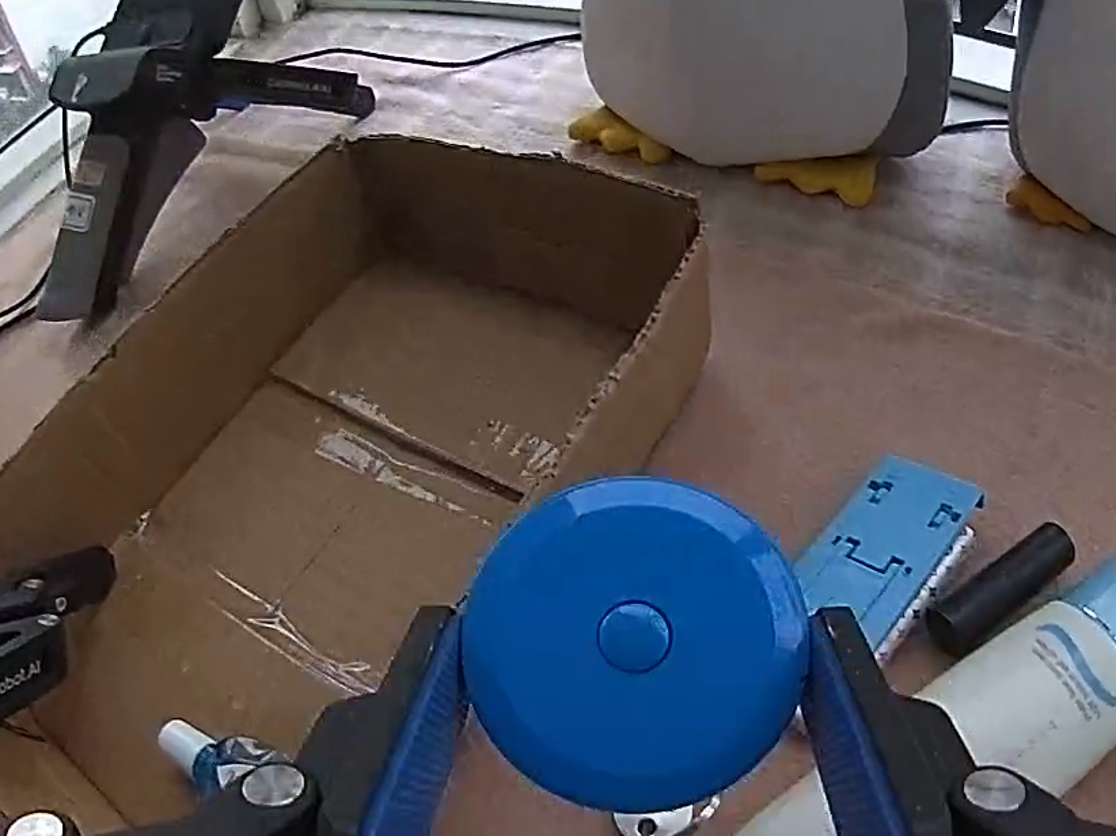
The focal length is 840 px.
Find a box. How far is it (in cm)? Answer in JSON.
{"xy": [435, 334], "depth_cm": 31.8}
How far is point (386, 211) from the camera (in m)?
0.337
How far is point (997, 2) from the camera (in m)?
0.309
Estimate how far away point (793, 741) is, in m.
0.216
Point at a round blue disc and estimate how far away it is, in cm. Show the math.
Pixel: (630, 629)
Edge pixels: (460, 643), (807, 643)
Size in the image = 807 - 460 = 347 px
Actual size ≈ 4.8 cm
Depth = focal length · actual size / size in the image = 840 · 4.8 / 347 = 11.6 cm
